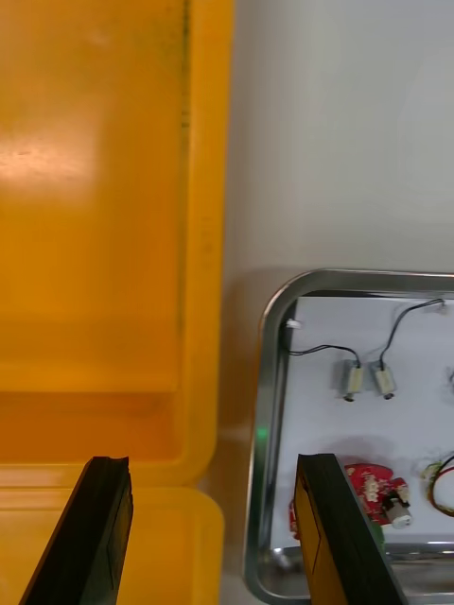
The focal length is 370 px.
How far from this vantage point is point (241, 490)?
0.281m

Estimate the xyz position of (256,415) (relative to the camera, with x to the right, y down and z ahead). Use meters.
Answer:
(0.025, 0.077, 0.235)

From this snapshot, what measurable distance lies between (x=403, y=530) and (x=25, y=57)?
0.428 m

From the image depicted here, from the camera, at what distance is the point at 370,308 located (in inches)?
9.86

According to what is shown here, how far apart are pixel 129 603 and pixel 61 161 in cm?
34.2

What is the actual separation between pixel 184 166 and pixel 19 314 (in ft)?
0.461

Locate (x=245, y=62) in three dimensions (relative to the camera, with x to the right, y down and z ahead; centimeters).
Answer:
(1.6, -13.3, 21.3)

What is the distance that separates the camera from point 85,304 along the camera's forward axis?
23.8cm

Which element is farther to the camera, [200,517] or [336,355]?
[336,355]

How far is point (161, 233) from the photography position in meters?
0.231

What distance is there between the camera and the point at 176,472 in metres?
0.197

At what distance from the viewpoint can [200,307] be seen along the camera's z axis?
17.5 centimetres

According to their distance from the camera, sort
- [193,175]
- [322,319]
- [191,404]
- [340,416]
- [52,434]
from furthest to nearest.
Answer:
[340,416], [322,319], [52,434], [191,404], [193,175]

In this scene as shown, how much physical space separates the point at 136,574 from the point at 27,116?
33.8 cm

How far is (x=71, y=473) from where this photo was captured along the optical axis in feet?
0.635

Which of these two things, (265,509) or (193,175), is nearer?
(193,175)

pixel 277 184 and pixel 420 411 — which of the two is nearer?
pixel 277 184

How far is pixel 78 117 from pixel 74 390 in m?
0.173

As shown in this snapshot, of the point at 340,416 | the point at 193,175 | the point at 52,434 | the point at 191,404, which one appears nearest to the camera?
the point at 193,175

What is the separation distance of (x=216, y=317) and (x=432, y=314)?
0.553ft

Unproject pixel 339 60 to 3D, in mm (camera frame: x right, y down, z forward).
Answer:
(71, -136, 216)

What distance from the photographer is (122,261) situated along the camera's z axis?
0.233 m

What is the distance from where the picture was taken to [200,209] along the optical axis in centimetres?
16.4
